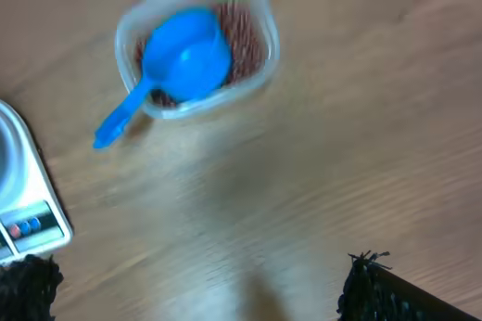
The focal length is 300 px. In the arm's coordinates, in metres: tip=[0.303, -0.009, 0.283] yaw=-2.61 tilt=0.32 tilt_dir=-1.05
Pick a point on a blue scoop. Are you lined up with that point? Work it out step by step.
Blue scoop: pixel (185, 60)
Going straight down, the gripper lands at: (204, 168)
Gap right in the image ≈ -0.018 m
Gap up in the image ≈ 0.114 m
Image right, in the arm's axes = (cos(yaw), sin(yaw)) = (cos(-2.61), sin(-2.61)) = (-0.862, -0.507)
Image up, in the arm's axes = (-sin(yaw), cos(yaw)) = (0.507, -0.862)
Move = gap right · image right + gap up · image up = -0.018 · (-0.862, -0.507) + 0.114 · (0.507, -0.862) = (0.073, -0.089) m
Goal = tip + move = (0.303, -0.009) + (0.073, -0.089) = (0.376, -0.098) m
Length of the move = √(0.073² + (-0.089)²) = 0.115 m
Lined up (within 0.02 m)? 0.115 ≥ 0.02, so no
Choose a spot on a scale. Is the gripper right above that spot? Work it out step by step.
Scale: pixel (15, 227)
Going straight down, the gripper lands at: (204, 168)
Gap right in the image ≈ -0.240 m
Gap up in the image ≈ -0.075 m
Image right, in the arm's axes = (cos(yaw), sin(yaw)) = (cos(-2.61), sin(-2.61)) = (-0.862, -0.507)
Image up, in the arm's axes = (-sin(yaw), cos(yaw)) = (0.507, -0.862)
Move = gap right · image right + gap up · image up = -0.240 · (-0.862, -0.507) + (-0.075) · (0.507, -0.862) = (0.169, 0.186) m
Goal = tip + move = (0.303, -0.009) + (0.169, 0.186) = (0.472, 0.177) m
Length of the move = √(0.169² + 0.186²) = 0.251 m
Lined up (within 0.02 m)? 0.251 ≥ 0.02, so no
